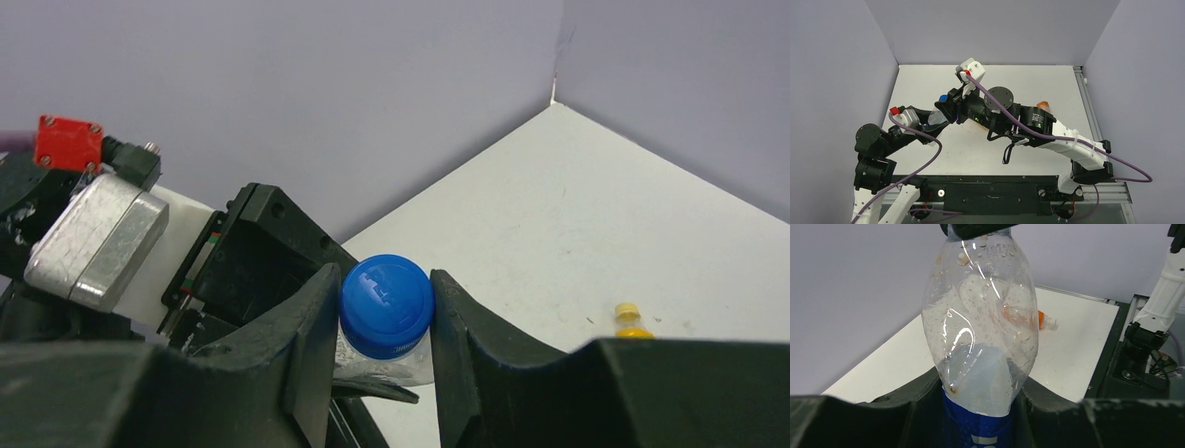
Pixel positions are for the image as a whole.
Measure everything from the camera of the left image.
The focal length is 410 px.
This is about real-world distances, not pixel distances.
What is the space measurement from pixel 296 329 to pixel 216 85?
491 mm

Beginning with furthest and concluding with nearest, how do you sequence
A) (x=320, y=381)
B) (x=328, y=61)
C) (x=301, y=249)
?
(x=328, y=61), (x=301, y=249), (x=320, y=381)

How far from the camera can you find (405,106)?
0.688 m

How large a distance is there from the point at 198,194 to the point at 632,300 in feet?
2.166

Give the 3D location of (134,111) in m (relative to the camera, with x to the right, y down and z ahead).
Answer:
(-0.296, -0.129, 0.460)

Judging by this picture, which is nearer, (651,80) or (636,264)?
(636,264)

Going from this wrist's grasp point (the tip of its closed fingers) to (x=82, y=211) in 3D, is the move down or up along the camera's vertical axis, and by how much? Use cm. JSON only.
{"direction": "up", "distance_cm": 2.2}

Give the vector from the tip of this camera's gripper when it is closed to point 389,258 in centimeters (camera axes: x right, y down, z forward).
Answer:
(0.2, -0.7, -1.9)

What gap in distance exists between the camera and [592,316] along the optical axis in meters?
0.613

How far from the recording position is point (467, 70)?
2.365 feet

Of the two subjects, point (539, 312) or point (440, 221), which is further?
point (440, 221)

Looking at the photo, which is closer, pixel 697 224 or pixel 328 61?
pixel 328 61

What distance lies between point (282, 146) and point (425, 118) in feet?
0.878

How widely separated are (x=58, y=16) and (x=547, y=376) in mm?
520

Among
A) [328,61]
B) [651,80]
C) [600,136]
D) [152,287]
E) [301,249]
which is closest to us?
[152,287]

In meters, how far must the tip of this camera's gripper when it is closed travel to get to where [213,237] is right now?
0.093

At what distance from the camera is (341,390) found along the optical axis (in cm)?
20.9

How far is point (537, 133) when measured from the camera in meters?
0.873

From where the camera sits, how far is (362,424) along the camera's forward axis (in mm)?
579

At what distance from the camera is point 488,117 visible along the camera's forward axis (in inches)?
32.69

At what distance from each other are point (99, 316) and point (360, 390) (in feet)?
0.544

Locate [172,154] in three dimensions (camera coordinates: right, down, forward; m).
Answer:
(-0.280, -0.088, 0.512)

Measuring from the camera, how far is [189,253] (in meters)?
0.187

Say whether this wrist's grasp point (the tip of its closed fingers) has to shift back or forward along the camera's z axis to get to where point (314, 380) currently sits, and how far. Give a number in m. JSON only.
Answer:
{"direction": "back", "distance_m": 0.055}

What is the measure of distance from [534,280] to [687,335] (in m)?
0.218

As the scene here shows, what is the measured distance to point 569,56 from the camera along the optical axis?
0.819 meters

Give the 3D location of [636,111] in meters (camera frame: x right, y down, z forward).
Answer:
(0.464, -0.214, 0.760)
